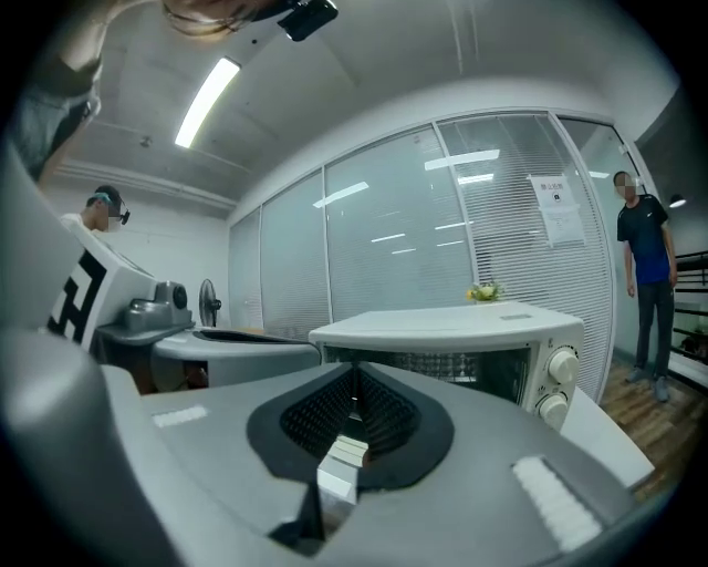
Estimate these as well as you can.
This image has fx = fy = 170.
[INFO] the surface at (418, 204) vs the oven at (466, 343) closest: The oven at (466, 343)
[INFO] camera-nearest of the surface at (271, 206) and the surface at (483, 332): The surface at (483, 332)
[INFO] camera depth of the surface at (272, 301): 180 centimetres
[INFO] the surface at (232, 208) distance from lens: 250 centimetres
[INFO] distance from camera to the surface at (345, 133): 140 centimetres
